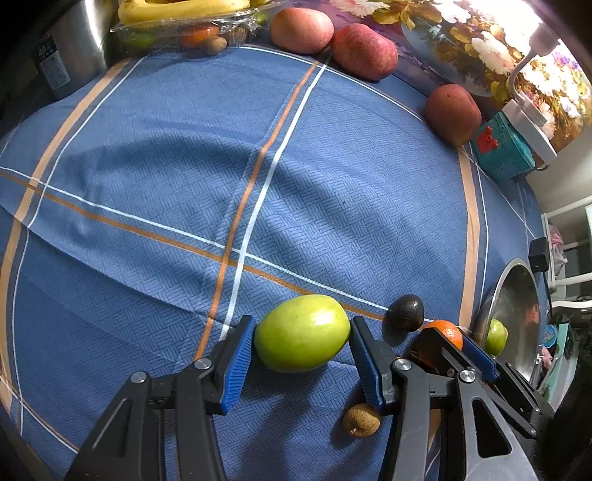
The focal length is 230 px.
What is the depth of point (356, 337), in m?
0.103
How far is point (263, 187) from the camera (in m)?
0.141
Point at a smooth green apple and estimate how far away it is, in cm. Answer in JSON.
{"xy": [305, 331], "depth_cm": 10.1}
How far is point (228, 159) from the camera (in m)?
0.135
